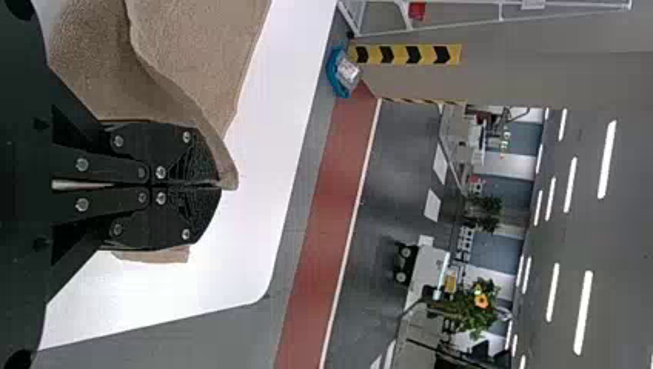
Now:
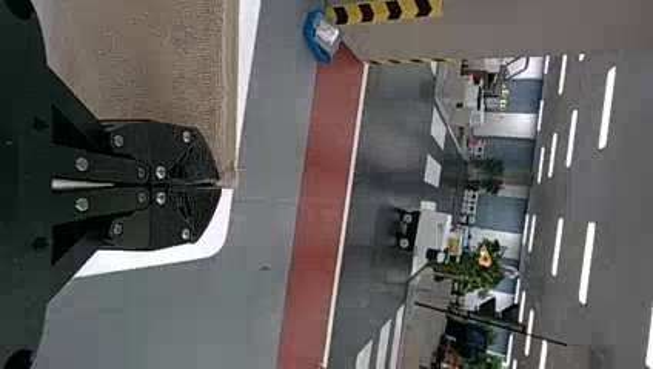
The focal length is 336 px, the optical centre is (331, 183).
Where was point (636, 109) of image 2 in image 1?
[636, 164]
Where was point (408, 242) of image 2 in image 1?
[405, 276]
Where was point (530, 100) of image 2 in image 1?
[530, 143]
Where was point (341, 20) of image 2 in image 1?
[361, 59]
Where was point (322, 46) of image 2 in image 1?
[342, 83]
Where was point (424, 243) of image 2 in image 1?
[421, 279]
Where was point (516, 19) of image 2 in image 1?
[529, 74]
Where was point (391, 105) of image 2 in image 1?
[399, 140]
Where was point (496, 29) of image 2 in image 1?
[509, 81]
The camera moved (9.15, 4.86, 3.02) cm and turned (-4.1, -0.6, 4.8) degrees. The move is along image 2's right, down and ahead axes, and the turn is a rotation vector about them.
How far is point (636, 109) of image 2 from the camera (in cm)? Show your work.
Match in image 1: (636, 164)
Lens distortion: small
Corrected for the turn = (636, 164) rotated by (4.1, 0.6, -4.8) degrees = (642, 113)
Parallax in x = 642 − 636 = 6 px, too small to triangulate
Depth by eye ≈ 415.8 cm
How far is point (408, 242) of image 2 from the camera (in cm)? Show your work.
Match in image 1: (405, 276)
Lens distortion: small
Corrected for the turn = (405, 276) rotated by (4.1, 0.6, -4.8) degrees = (414, 244)
Parallax in x = 414 − 408 = 6 px, too small to triangulate
Depth by eye ≈ 512.4 cm
